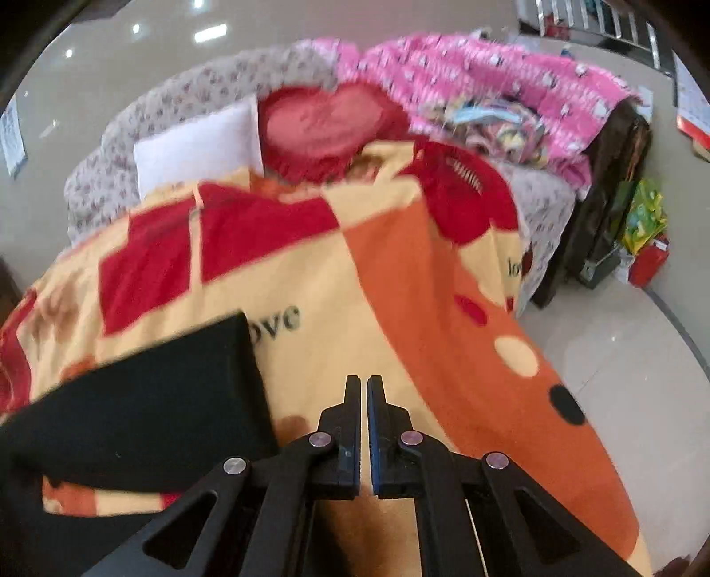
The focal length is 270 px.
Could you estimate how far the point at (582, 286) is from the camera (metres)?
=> 0.891 m
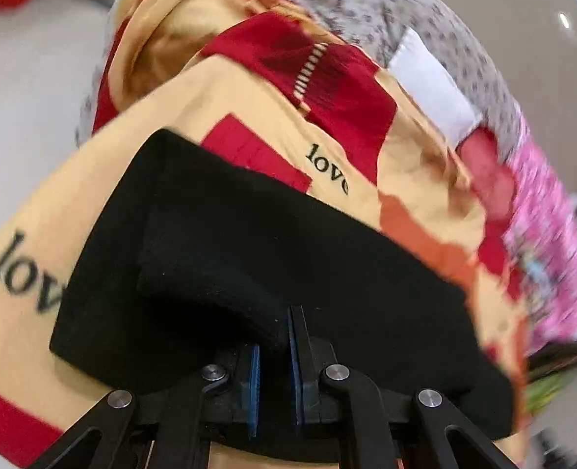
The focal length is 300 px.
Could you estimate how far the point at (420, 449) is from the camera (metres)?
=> 0.054 m
